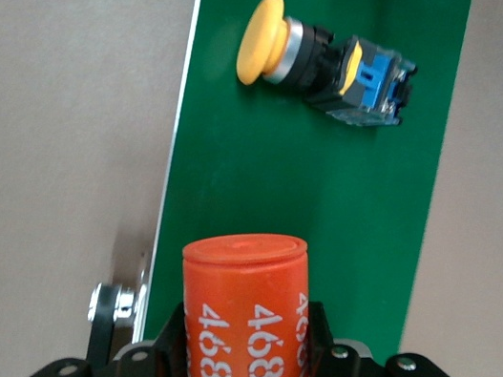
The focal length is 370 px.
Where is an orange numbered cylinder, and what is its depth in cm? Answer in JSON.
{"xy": [246, 292], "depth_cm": 11.6}
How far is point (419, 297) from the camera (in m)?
0.31
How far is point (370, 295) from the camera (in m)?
0.21
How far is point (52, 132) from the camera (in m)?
0.22
